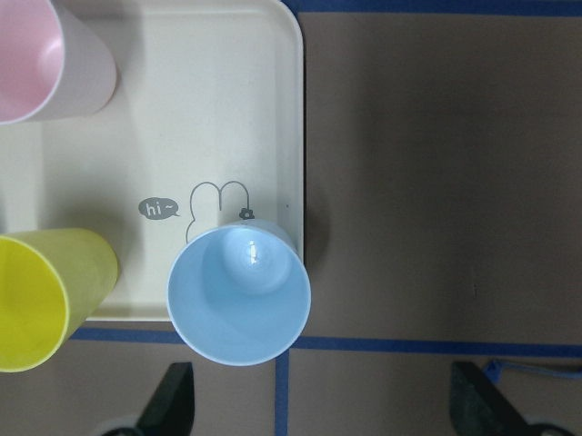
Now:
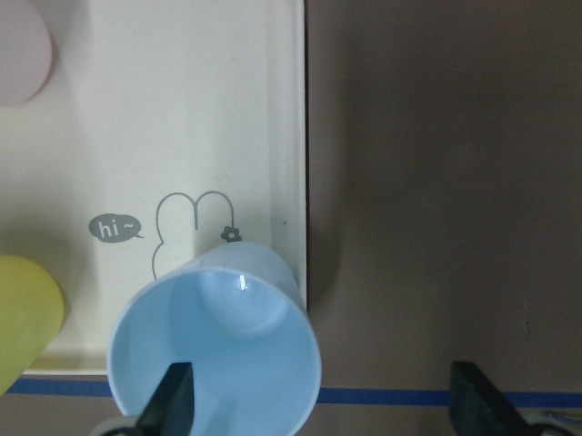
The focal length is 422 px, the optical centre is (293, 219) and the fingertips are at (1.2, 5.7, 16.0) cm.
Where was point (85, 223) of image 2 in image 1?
[135, 205]
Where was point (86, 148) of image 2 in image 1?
[139, 148]
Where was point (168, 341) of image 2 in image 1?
[202, 289]
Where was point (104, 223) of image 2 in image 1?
[150, 205]
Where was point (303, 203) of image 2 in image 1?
[301, 191]
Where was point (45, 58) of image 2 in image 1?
[111, 81]
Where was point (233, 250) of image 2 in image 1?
[248, 222]
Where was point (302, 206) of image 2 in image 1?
[300, 193]
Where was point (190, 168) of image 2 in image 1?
[216, 163]
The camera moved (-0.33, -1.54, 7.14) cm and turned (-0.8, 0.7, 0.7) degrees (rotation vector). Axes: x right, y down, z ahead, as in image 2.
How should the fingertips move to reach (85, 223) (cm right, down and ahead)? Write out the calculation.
Match in image 1: (135, 205)
Lens distortion: small
Corrected for the turn = (135, 205) rotated by (0.8, -0.7, -0.7) degrees = (129, 201)
Parallax in x = 129 - 85 = 44 px
Pixels from centre = 129 - 293 = -164 px
Depth = (focal length * move right - pixels from centre * move ahead) / parallax = (422 * (-0.33) - (-164) * 7.14) / 44 = (-139.26 - (-1170.96)) / 44 = 1031.7 / 44 = 23.4 cm
Right of the camera = (x - centre x) * depth / focal length = (85 - 293) * 23.4 / 422 = -11.5 cm
Down from the camera = (y - centre y) * depth / focal length = (223 - 219) * 23.4 / 422 = 0.2 cm
Offset = (right, down, depth) - fingertips = (-11.5, 0.2, 23.4) - (1.2, 5.7, 16.0) = (-12.7, -5.5, 7.4) cm
Would closing now pinch that exact spot? no
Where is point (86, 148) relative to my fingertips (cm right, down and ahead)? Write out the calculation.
Match in image 1: (139, 148)
Lens distortion: small
Corrected for the turn = (139, 148) rotated by (0.8, -0.7, -0.7) degrees = (132, 144)
Parallax in x = 132 - 86 = 46 px
Pixels from centre = 132 - 293 = -161 px
Depth = (focal length * move right - pixels from centre * move ahead) / parallax = (422 * (-0.33) - (-161) * 7.14) / 46 = (-139.26 - (-1149.54)) / 46 = 1010.28 / 46 = 22.0 cm
Right of the camera = (x - centre x) * depth / focal length = (86 - 293) * 22.0 / 422 = -10.8 cm
Down from the camera = (y - centre y) * depth / focal length = (148 - 219) * 22.0 / 422 = -3.7 cm
Offset = (right, down, depth) - fingertips = (-10.8, -3.7, 22.0) - (1.2, 5.7, 16.0) = (-12.0, -9.4, 6.0) cm
Would closing now pinch that exact spot? no
